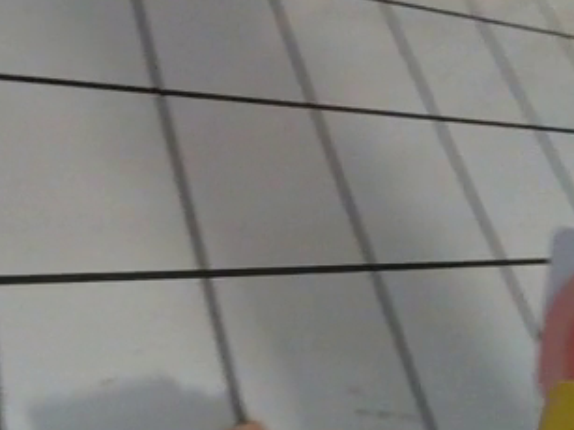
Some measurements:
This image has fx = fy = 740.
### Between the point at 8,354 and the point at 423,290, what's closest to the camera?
point at 8,354

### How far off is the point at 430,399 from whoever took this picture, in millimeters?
374

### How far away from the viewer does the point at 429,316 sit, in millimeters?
400

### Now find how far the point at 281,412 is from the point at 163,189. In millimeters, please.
110

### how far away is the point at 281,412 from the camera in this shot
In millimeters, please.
323

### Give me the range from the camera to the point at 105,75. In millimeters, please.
356

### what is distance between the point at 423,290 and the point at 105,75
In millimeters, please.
199

